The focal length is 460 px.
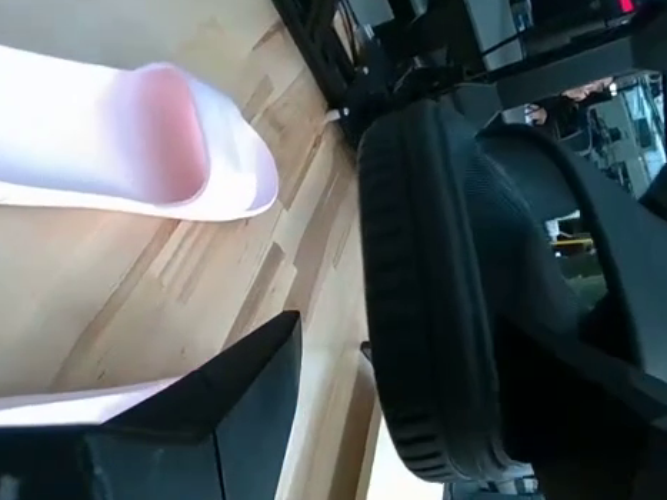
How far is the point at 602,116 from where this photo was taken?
3425 mm

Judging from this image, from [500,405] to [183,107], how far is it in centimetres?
26.8

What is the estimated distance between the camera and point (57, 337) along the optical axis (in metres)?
0.266

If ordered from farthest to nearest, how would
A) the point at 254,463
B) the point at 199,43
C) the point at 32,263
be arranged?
the point at 199,43, the point at 32,263, the point at 254,463

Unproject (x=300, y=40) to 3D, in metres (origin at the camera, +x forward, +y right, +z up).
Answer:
(0.529, -0.037, 0.239)

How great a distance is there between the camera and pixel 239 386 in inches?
2.71

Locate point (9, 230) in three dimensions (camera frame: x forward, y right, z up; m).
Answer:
(0.254, -0.171, 0.010)

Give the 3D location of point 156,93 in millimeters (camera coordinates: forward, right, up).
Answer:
(299, -112, 99)

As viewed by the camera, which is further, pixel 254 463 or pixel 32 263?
pixel 32 263

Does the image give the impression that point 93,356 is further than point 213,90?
No

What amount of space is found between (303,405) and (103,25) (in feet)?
1.147

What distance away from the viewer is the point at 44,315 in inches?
10.33

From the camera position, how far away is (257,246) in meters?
0.425

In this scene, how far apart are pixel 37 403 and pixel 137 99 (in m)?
0.184

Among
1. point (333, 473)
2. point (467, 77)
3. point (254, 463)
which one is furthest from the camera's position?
point (467, 77)

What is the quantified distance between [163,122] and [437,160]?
9.58 inches

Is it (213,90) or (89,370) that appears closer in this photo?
(89,370)

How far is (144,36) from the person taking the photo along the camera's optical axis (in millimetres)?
350

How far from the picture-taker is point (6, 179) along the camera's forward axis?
0.241 m

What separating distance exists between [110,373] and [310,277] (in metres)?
0.234

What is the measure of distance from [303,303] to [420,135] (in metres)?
0.372

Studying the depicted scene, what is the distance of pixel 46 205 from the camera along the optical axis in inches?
10.41

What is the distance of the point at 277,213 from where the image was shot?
18.01 inches
